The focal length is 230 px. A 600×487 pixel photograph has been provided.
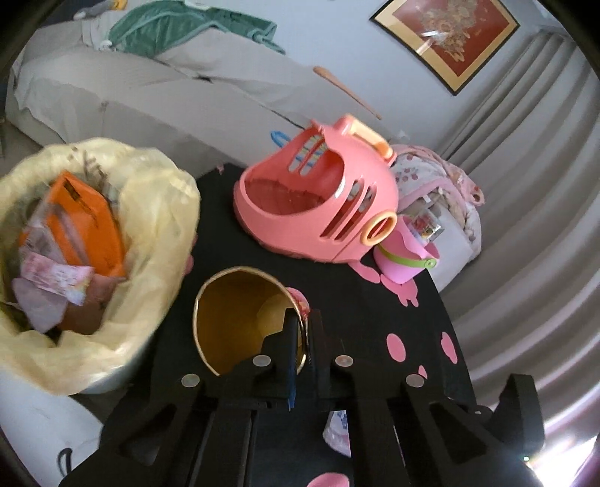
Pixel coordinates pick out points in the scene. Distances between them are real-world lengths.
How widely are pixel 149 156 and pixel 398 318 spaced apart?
1.293 ft

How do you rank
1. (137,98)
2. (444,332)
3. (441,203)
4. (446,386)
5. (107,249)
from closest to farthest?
1. (107,249)
2. (446,386)
3. (444,332)
4. (137,98)
5. (441,203)

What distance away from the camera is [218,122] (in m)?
0.582

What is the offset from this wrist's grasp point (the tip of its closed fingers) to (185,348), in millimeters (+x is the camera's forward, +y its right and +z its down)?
(21, -89, 38)

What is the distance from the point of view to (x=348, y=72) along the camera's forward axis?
0.962 meters

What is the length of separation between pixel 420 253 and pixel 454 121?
135.9 centimetres

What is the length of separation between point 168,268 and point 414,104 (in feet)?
4.855

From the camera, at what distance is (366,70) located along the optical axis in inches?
37.19

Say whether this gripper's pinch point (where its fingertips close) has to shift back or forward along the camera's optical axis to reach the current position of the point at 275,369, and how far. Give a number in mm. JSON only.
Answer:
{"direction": "back", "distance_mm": 54}

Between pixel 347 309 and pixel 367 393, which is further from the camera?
pixel 347 309

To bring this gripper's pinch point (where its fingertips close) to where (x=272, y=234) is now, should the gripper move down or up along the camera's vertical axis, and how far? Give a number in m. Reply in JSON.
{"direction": "up", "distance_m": 0.056}

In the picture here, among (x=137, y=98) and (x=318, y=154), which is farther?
(x=137, y=98)

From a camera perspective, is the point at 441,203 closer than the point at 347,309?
No

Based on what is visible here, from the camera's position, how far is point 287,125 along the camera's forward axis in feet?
2.835

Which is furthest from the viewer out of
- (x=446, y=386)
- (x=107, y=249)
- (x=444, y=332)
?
(x=444, y=332)

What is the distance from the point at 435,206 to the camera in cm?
64.6

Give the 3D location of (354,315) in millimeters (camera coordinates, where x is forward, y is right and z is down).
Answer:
(281, 67, 78)

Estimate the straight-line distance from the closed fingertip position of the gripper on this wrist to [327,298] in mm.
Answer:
149

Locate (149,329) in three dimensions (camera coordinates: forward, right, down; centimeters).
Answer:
(12.5, -10.3, 5.1)

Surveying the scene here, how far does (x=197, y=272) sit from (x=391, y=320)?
271 mm

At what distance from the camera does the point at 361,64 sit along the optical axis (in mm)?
923

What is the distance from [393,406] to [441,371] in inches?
13.68

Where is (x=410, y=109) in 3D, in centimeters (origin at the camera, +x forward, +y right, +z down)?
(106.3, 64.7, -85.9)

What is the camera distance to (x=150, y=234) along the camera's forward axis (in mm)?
150

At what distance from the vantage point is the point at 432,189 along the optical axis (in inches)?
24.86

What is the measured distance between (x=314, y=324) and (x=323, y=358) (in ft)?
0.087

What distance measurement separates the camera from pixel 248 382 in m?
0.067
